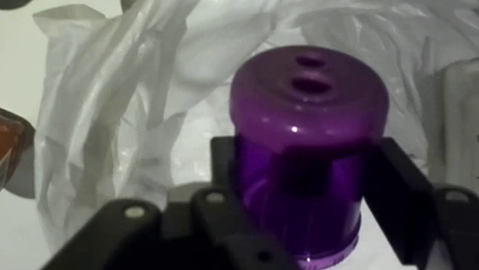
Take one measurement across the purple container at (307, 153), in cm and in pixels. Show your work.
Real span ≈ 3.6 cm
Edge pixels: (236, 139), (362, 171)
Span in pixels = √((362 - 236)² + (171 - 139)²) = 130 px
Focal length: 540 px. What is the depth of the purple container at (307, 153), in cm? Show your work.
Depth = focal length · real span / span in pixels = 540 · 3.6 / 130 = 15.0 cm
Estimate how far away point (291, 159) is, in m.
0.144
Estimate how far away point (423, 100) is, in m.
0.247
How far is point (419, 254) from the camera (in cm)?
13.2
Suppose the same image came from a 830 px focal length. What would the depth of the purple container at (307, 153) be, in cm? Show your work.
Depth = focal length · real span / span in pixels = 830 · 3.6 / 130 = 23.0 cm
